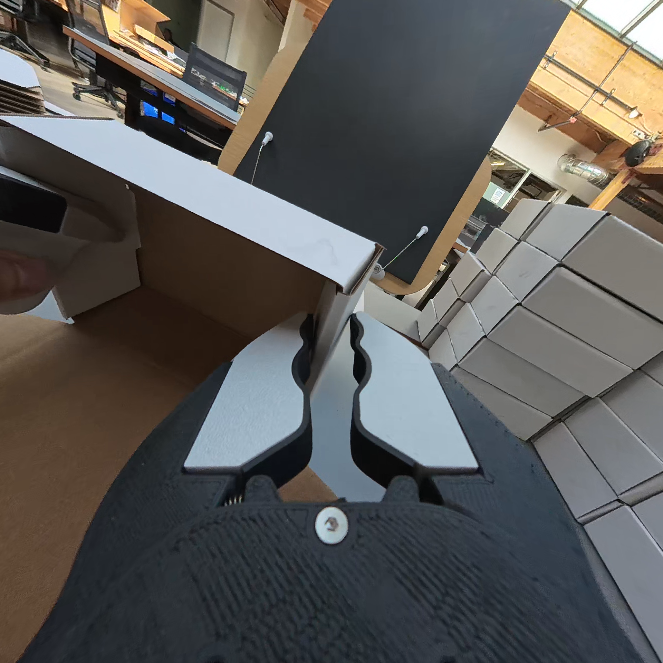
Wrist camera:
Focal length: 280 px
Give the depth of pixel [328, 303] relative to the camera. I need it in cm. Approximately 11.2 centimeters
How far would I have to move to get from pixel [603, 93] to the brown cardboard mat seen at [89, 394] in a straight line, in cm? Approximately 763.7 centimeters
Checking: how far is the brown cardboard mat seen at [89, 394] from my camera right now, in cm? Approximately 18.0 centimeters
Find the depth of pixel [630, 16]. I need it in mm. Approximately 4210 millimeters
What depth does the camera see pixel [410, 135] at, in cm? Approximately 38.1 centimeters
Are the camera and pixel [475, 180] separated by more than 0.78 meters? No
